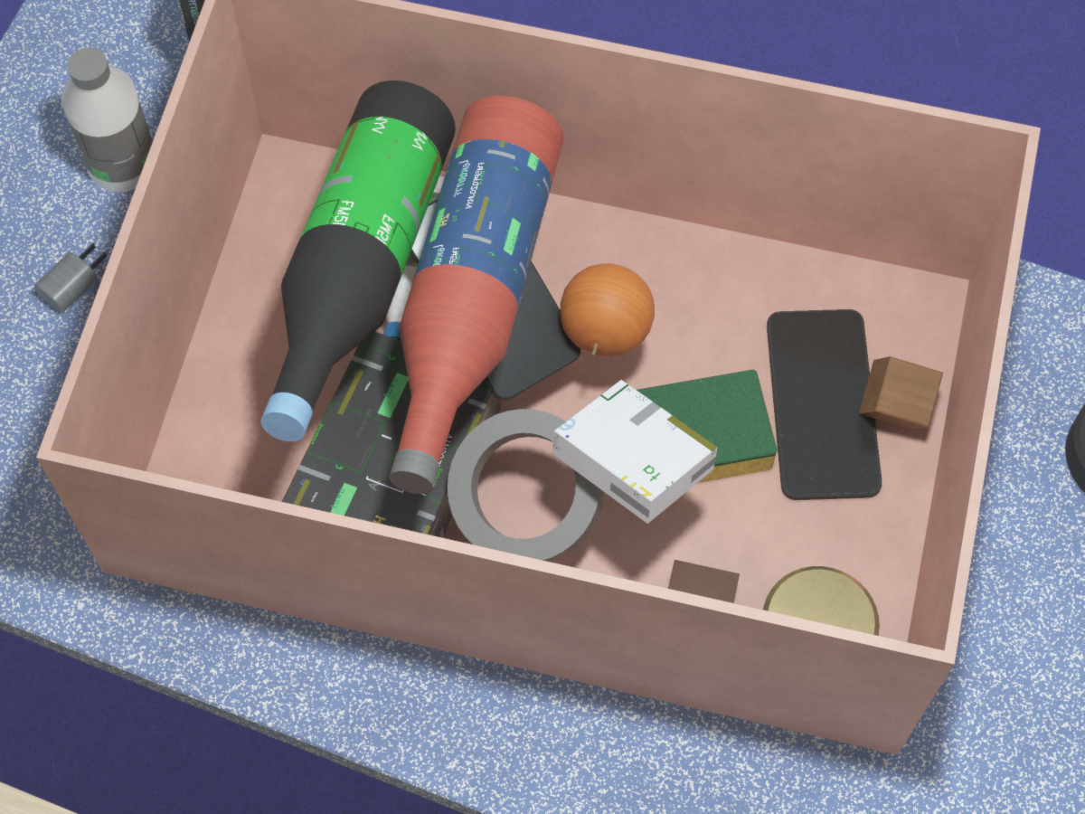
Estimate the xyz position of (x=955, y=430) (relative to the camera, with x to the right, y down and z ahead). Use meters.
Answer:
(0.300, 0.017, 1.482)

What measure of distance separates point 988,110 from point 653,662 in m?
1.208

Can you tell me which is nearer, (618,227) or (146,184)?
(146,184)

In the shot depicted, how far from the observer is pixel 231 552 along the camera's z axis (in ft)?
4.604

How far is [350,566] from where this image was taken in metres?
1.371

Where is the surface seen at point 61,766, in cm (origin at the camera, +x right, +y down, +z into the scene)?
(-49.0, 36.6, 207.2)

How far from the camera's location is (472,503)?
4.780 feet

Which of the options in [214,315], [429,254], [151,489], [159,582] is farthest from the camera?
[214,315]

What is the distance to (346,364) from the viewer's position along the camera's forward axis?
1.589 meters

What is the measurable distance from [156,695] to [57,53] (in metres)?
0.713

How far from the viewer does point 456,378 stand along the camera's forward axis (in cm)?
137.4

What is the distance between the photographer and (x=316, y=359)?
1.358m

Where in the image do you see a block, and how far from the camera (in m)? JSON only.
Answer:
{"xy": [901, 392], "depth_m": 1.522}

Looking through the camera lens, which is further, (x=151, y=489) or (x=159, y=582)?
(x=159, y=582)

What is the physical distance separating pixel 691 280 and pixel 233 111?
0.382m

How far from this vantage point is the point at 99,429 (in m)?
1.416

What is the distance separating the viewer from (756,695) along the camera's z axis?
1.417 m

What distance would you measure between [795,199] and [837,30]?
93.1 centimetres

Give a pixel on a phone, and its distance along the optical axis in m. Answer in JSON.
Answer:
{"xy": [822, 405], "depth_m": 1.565}
